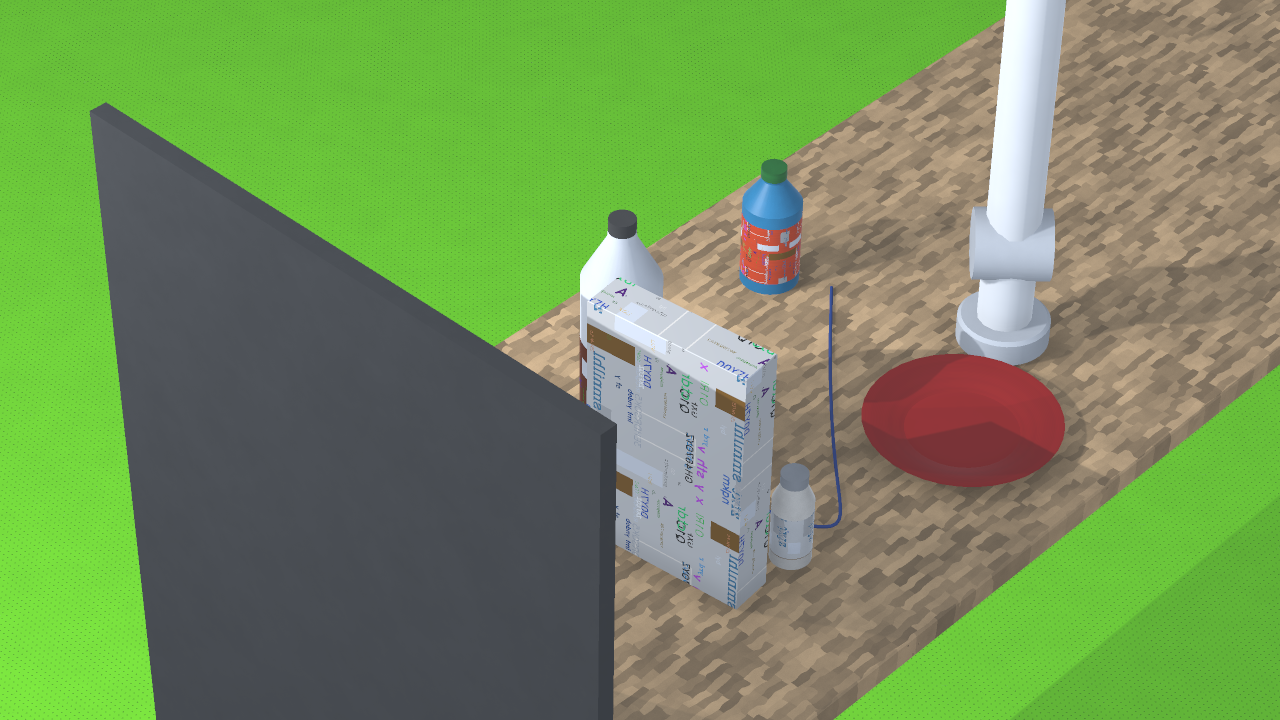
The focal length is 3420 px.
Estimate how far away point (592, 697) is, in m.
3.077
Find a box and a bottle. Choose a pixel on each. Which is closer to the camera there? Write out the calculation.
Box: at (685, 438), depth ≈ 345.7 cm
Bottle: at (771, 232), depth ≈ 389.4 cm
Compare the depths: 345.7 < 389.4
Closer: box
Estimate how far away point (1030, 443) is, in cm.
374.5
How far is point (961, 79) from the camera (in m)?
4.288
